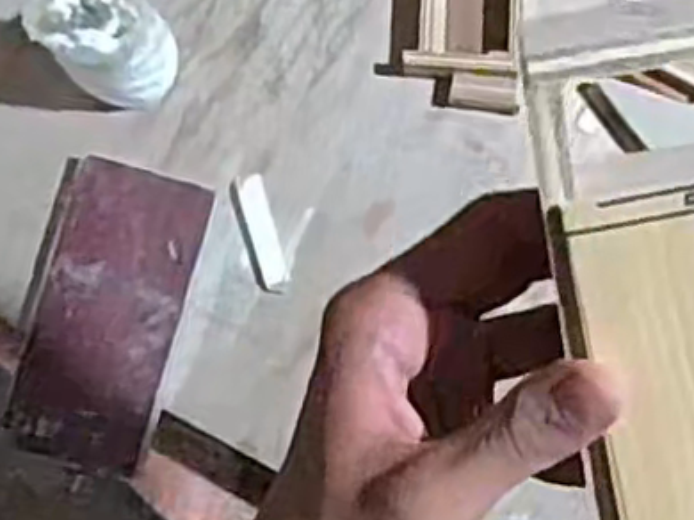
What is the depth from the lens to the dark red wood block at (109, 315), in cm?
73.8
